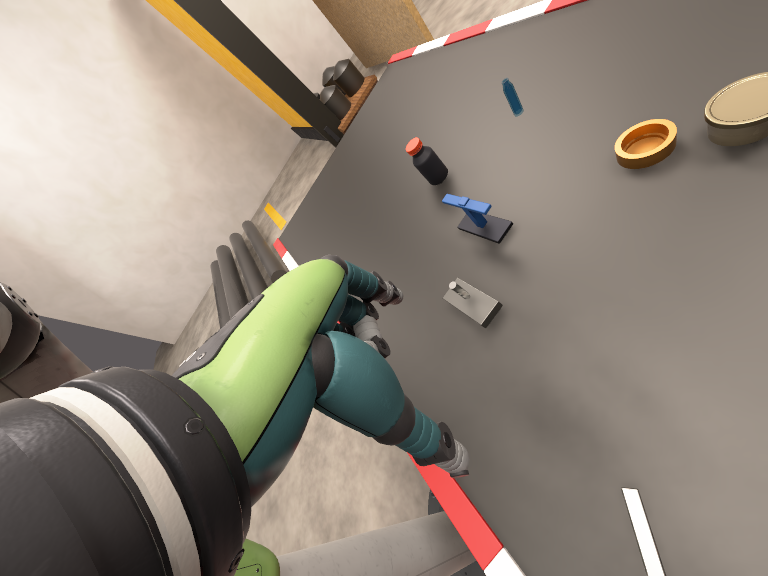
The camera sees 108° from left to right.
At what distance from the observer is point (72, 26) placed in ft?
11.632

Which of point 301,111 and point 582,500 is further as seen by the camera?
point 301,111

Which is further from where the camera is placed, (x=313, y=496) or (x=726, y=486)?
(x=313, y=496)

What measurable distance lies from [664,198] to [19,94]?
6372mm

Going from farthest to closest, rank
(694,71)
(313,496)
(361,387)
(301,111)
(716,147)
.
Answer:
(301,111) → (313,496) → (694,71) → (716,147) → (361,387)

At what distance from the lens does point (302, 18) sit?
4617 millimetres

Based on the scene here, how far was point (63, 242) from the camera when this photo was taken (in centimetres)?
434.8

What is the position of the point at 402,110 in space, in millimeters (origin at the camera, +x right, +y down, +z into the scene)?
(79, -755, 1200)

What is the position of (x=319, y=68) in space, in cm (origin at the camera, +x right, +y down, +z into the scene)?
(-114.9, -391.0, 502.7)

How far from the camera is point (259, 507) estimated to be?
2139 millimetres

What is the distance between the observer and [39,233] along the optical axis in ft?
13.711

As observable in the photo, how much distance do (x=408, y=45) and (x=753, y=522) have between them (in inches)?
167.32

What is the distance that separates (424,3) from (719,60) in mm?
4777

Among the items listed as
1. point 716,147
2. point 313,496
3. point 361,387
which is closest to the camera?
point 361,387

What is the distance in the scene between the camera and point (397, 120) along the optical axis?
1196mm

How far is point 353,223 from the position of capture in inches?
43.80

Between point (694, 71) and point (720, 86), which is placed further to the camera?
point (694, 71)

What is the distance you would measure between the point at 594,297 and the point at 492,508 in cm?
38.8

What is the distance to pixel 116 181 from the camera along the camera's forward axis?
435.0 cm

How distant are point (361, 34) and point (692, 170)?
4.444m

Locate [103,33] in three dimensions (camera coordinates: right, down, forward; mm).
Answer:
(-3665, -3326, 3688)

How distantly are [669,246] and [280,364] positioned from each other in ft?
1.961

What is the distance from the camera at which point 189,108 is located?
4406mm
